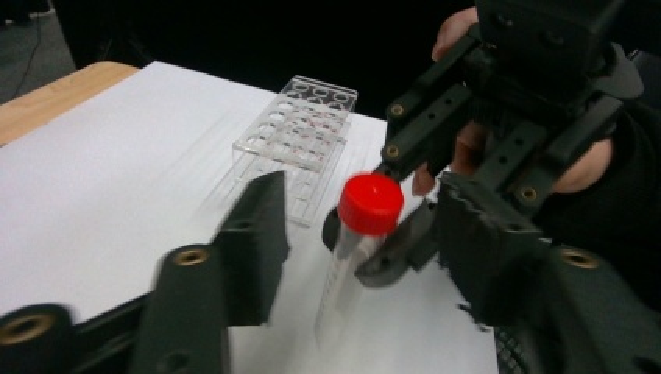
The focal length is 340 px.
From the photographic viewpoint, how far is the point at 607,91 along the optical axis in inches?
5.12

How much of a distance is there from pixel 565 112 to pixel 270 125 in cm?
24.5

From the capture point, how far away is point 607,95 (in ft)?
0.426

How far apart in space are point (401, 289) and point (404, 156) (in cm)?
17.6

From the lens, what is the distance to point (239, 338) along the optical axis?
0.241m

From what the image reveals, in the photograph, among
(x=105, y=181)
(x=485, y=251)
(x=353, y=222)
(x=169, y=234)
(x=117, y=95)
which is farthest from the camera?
(x=117, y=95)

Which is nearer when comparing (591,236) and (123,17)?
(591,236)

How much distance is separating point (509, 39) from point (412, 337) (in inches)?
8.47

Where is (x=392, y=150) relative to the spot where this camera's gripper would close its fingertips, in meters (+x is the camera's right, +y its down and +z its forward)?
(0.018, -0.024, 0.040)

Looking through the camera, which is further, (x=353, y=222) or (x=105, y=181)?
(x=105, y=181)

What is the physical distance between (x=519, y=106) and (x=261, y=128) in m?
0.228

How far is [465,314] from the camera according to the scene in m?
0.284

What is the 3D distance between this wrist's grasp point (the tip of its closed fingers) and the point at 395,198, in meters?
0.013

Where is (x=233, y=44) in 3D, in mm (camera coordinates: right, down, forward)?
(-301, -444, 1044)

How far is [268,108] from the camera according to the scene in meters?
0.344

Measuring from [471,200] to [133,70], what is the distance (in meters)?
0.602

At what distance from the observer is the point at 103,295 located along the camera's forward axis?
0.816 feet

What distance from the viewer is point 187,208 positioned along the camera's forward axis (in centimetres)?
32.2

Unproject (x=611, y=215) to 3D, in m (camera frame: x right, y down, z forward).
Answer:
(0.188, 0.019, 0.224)

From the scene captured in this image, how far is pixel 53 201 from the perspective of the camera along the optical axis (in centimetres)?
30.4

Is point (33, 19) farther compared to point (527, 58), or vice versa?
point (33, 19)

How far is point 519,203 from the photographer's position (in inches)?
4.87

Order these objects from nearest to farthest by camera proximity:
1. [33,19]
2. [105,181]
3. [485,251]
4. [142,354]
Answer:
1. [142,354]
2. [485,251]
3. [105,181]
4. [33,19]

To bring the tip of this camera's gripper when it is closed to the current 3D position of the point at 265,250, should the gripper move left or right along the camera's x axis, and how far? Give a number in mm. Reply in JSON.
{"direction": "left", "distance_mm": 25}

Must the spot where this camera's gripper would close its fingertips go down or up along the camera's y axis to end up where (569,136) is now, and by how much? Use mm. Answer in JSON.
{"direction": "up", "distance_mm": 27}

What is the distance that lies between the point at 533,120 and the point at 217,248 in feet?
0.430

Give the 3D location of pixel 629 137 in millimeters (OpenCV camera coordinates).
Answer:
(187, -31, 211)
